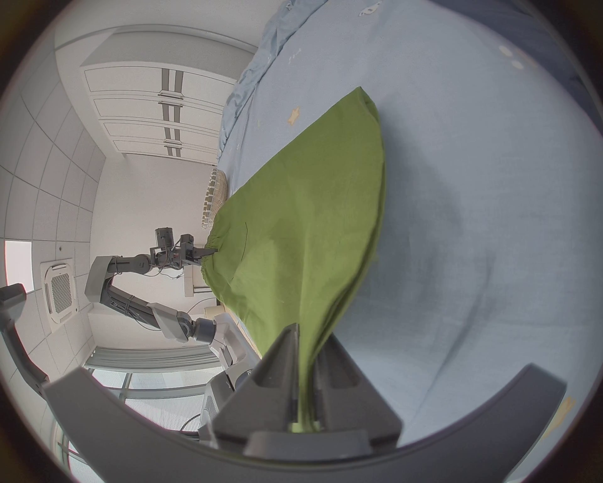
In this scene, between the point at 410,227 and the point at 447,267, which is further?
the point at 410,227

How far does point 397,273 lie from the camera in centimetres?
10.1

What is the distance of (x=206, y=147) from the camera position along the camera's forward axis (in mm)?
1739

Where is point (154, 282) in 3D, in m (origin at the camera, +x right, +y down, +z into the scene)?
(-2.877, 0.794, 2.459)

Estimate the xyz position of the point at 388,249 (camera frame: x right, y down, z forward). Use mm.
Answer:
(63, 5, 108)

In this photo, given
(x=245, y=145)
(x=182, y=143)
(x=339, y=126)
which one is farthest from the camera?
(x=182, y=143)

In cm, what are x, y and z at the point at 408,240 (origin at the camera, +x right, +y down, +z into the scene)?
(7.2, -0.1, 9.6)

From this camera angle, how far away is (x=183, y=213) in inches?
99.74

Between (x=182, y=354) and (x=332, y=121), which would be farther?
(x=182, y=354)

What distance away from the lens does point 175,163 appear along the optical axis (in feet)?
6.462

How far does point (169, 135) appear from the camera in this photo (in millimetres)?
1351

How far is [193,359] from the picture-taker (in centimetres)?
222.4

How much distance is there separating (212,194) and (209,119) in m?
1.429

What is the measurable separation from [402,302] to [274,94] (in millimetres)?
485

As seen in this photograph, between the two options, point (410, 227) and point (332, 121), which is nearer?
point (410, 227)

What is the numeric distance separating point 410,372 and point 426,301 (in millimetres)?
53

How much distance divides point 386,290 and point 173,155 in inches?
111.19

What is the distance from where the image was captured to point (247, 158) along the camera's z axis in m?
0.428

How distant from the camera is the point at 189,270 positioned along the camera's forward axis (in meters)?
2.836

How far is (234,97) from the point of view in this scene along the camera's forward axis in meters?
0.652

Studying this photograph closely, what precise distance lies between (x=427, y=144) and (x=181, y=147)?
2.532 metres

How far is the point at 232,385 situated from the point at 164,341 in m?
3.667

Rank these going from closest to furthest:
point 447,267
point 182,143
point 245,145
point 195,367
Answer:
point 447,267, point 245,145, point 182,143, point 195,367
